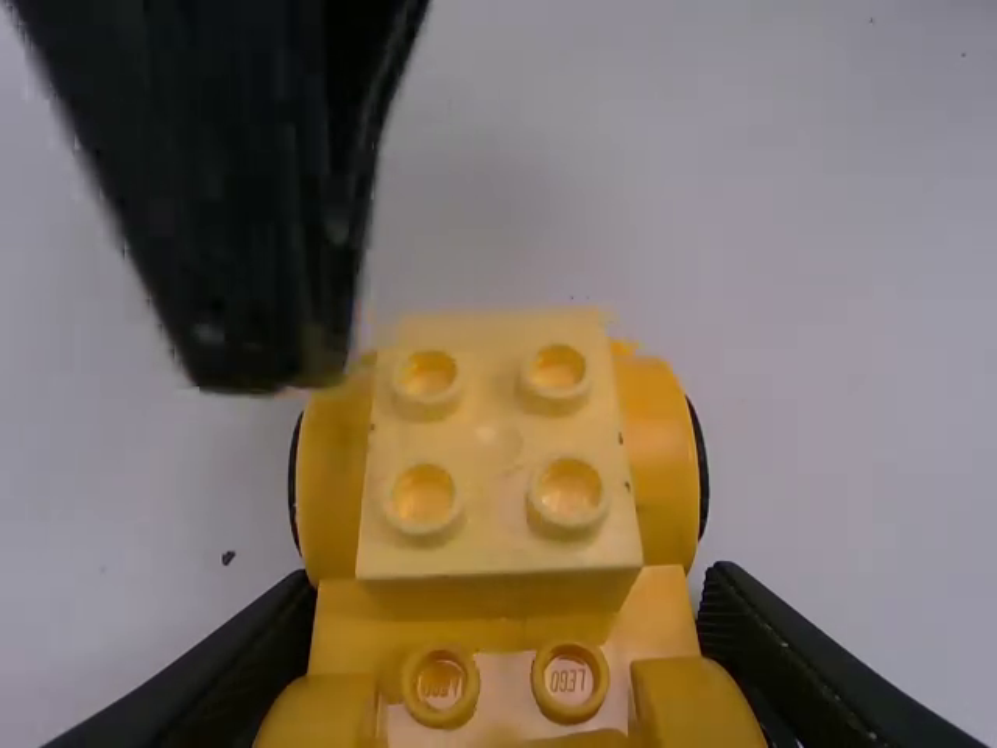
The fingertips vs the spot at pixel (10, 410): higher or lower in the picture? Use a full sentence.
The fingertips are lower in the picture.
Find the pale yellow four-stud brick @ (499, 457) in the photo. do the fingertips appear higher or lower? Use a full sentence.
In the photo, the fingertips appear lower than the pale yellow four-stud brick @ (499, 457).
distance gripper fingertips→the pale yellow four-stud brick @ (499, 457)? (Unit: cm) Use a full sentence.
Measured at the fingertips, my distance to the pale yellow four-stud brick @ (499, 457) is 3.4 cm.
